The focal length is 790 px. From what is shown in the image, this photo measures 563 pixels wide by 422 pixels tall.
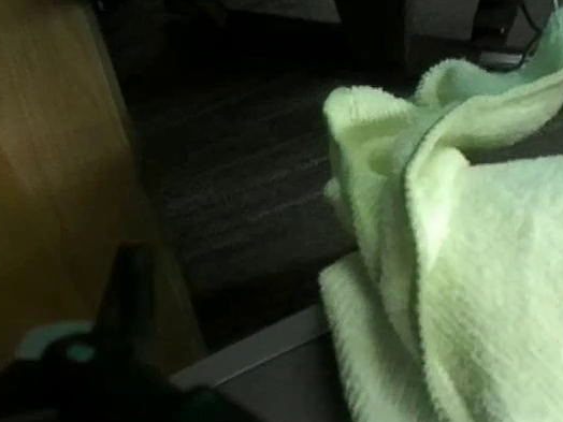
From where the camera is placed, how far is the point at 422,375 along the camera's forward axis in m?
0.213

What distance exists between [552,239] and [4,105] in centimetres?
51.8

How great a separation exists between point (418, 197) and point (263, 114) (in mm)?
1132

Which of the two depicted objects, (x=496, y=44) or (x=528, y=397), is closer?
(x=528, y=397)

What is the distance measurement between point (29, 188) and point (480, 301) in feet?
1.591

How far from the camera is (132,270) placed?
0.467ft

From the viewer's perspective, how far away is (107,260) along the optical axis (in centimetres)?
60.5

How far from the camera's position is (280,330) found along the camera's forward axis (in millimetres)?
233

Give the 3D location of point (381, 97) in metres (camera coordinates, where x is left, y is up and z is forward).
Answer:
(-0.038, 0.044, 0.306)

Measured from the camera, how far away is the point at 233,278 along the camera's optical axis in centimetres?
133.7

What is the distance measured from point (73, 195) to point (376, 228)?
43.0cm

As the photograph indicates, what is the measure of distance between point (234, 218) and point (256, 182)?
0.072m

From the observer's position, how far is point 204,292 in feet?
4.407

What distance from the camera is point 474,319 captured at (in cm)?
20.1

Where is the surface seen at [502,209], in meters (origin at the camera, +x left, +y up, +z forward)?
(-0.057, 0.001, 0.210)

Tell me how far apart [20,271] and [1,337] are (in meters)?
0.076

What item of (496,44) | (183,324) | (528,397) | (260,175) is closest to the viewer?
(528,397)

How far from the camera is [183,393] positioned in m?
0.099

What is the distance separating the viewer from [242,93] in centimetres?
133.0

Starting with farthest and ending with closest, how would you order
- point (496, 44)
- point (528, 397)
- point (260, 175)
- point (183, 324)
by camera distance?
point (260, 175), point (183, 324), point (496, 44), point (528, 397)

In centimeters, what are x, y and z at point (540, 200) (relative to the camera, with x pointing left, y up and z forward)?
(-6.6, 0.3, 20.9)

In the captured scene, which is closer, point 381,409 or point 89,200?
point 381,409

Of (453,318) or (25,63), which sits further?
(25,63)
